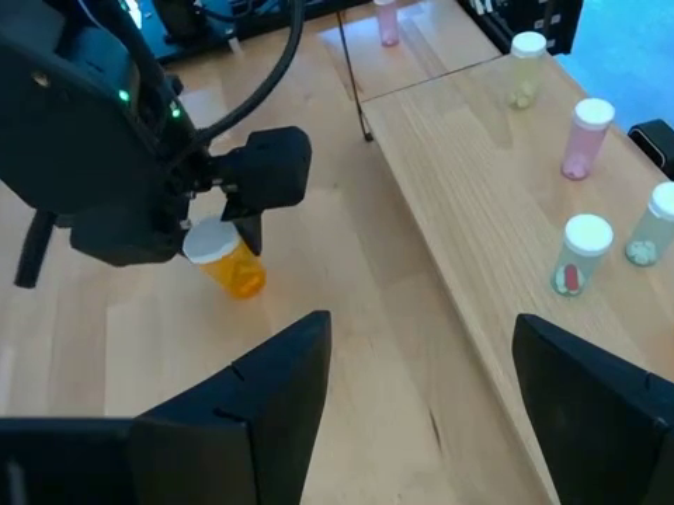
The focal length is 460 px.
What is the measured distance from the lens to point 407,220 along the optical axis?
0.416m

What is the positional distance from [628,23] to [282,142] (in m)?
2.101

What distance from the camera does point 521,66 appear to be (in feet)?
1.201

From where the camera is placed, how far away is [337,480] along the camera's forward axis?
1.015ft

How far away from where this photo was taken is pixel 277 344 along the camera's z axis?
8.7 centimetres

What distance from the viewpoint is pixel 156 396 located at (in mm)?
373

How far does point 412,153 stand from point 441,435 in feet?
0.765

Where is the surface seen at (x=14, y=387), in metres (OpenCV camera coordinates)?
(-0.268, 0.113, 0.404)

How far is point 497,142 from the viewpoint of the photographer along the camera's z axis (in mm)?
386

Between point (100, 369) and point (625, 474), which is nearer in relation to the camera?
point (625, 474)

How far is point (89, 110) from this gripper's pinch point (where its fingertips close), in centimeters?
16.7

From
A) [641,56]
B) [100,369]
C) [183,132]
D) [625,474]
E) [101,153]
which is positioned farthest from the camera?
[641,56]

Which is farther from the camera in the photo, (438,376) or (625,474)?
(438,376)

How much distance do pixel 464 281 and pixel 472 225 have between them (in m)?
0.050

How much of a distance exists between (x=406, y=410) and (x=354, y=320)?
0.276 feet

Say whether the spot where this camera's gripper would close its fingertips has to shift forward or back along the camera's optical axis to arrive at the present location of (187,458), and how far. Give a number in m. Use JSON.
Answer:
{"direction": "back", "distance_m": 0.060}

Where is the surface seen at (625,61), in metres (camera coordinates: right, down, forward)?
(1.107, -0.738, 1.635)

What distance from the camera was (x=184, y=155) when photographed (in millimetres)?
286

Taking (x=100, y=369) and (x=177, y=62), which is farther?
(x=177, y=62)

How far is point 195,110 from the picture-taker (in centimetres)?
57.1

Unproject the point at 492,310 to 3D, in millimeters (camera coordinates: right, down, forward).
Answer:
(107, 40, 305)

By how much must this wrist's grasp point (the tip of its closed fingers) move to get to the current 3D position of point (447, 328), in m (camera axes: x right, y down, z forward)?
(0.066, 0.040, 0.244)

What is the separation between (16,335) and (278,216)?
0.257m

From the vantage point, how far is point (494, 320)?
30.1cm

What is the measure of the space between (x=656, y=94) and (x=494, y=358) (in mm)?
1719

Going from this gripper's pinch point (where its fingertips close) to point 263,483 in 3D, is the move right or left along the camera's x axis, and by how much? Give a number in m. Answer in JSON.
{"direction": "left", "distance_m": 0.032}

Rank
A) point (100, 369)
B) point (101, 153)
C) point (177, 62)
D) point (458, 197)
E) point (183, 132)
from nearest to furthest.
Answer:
point (101, 153) < point (183, 132) < point (458, 197) < point (100, 369) < point (177, 62)
